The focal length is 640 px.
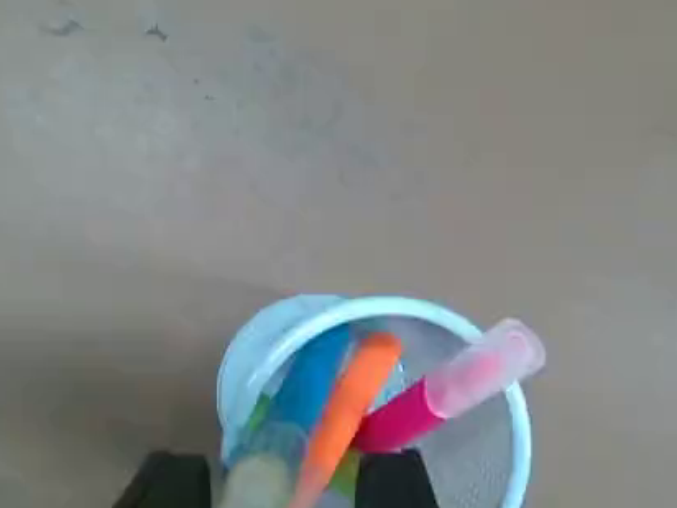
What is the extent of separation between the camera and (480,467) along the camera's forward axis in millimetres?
203

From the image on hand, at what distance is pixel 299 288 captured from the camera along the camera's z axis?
0.265 meters

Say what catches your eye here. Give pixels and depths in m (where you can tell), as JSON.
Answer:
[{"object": "small clear cup", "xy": [487, 452]}, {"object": "pink pen", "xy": [455, 380], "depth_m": 0.196}, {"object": "orange pen", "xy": [339, 428], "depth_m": 0.183}, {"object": "blue pen", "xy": [308, 380]}]

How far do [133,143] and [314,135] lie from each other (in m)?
0.073

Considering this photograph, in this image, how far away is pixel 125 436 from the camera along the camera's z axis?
0.246 metres

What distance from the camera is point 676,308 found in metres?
0.314

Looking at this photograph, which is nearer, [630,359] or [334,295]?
[334,295]

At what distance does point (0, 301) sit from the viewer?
0.235m

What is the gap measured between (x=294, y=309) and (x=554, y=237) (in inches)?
5.09

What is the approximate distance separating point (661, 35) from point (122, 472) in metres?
0.316

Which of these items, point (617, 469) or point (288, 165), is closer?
point (288, 165)

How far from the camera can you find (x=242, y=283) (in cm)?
25.9

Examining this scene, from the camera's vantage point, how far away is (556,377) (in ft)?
0.973

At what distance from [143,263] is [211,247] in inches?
1.07

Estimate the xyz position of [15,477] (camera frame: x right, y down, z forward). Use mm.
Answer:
(-123, 85, 235)

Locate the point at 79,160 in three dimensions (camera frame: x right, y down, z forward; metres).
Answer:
(-0.099, -0.036, 0.243)

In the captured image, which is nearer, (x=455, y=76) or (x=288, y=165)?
(x=288, y=165)

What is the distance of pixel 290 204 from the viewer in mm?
264
